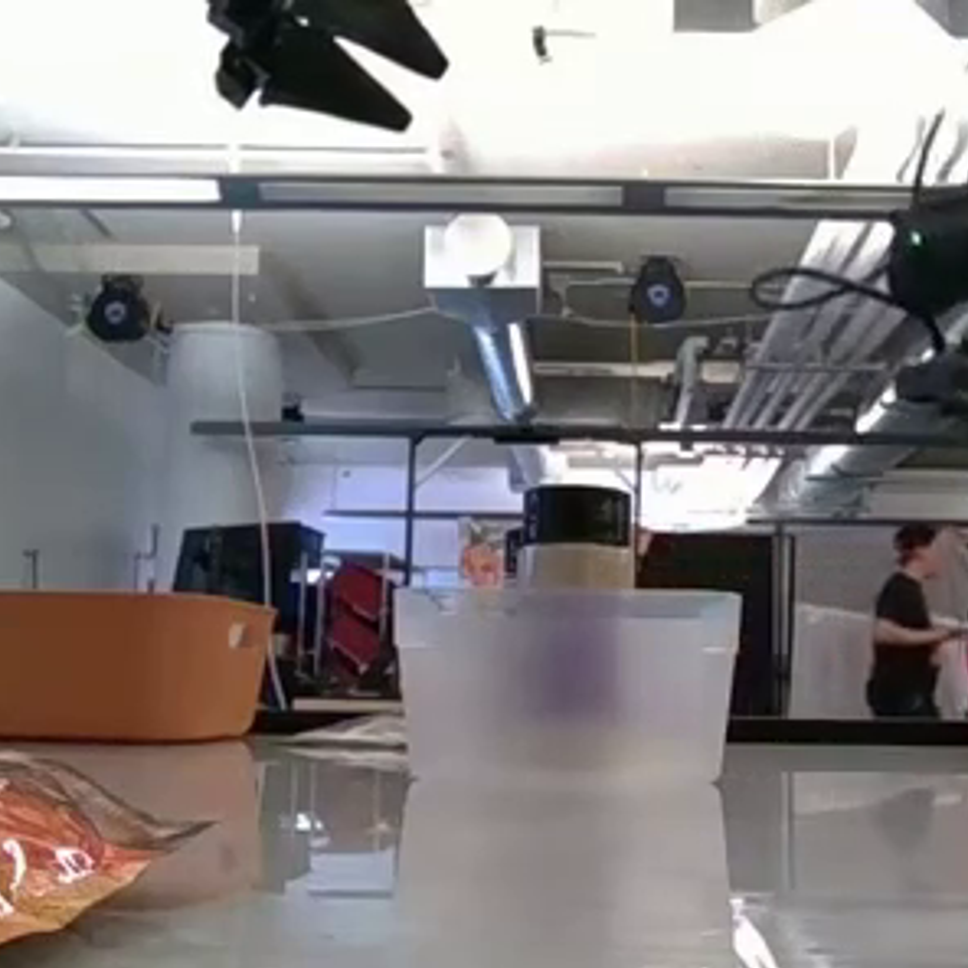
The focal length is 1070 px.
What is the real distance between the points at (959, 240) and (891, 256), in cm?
4.6
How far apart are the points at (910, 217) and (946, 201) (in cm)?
2.3
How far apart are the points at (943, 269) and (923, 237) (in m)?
0.024
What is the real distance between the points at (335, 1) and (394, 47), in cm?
3.2
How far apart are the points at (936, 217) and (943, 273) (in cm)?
3.4
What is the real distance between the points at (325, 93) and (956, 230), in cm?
36.5
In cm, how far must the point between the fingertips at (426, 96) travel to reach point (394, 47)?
4.9
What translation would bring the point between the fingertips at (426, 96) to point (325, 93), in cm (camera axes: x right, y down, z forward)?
-5.5, -0.7, 1.2
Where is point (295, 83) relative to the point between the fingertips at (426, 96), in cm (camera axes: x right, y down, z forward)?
-6.9, -1.0, 0.7
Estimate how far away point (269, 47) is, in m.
0.553
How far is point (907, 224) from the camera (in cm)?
65.9
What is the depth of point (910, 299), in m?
0.674
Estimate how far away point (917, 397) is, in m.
0.575
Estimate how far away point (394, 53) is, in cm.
50.1
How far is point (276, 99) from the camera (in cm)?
56.3
